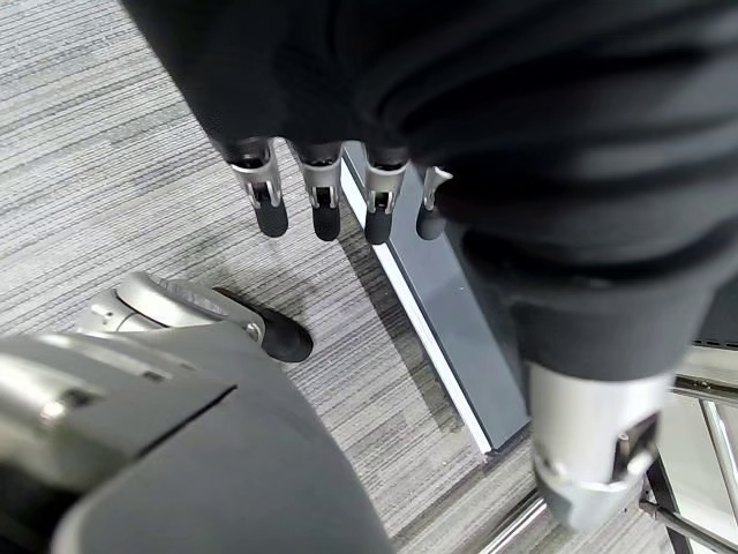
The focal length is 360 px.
Input: Tell me how far into the scene the surface at <74, 269> sits, measured from the camera. In cm, please. No need to be exact. Return JSON.
Output: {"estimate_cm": 50}
Input: Tell me how far into the scene the surface at <174, 469> sits, measured from the camera. In cm, please. No need to be exact. Return JSON.
Output: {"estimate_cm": 10}
Input: Tell me how far into the scene the surface at <95, 222> sits, measured from the camera. In cm, please. No need to be exact. Return JSON.
Output: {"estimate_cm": 51}
Input: Tell me how far into the scene the surface at <28, 53> sits, measured from the camera. In cm, please. No need to be exact. Return JSON.
Output: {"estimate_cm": 48}
